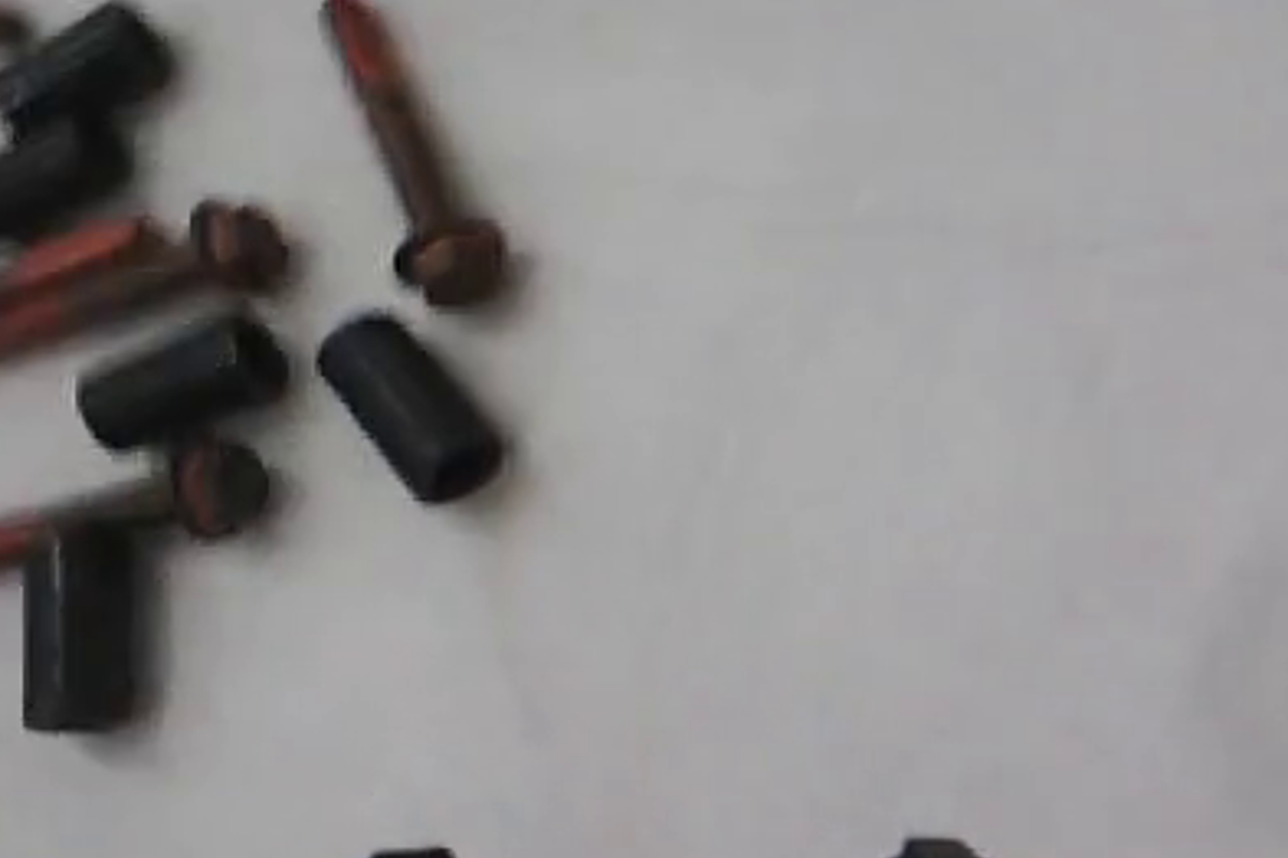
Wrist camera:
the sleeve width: 0.018 m
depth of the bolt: 0.289 m
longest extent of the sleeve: 0.037 m
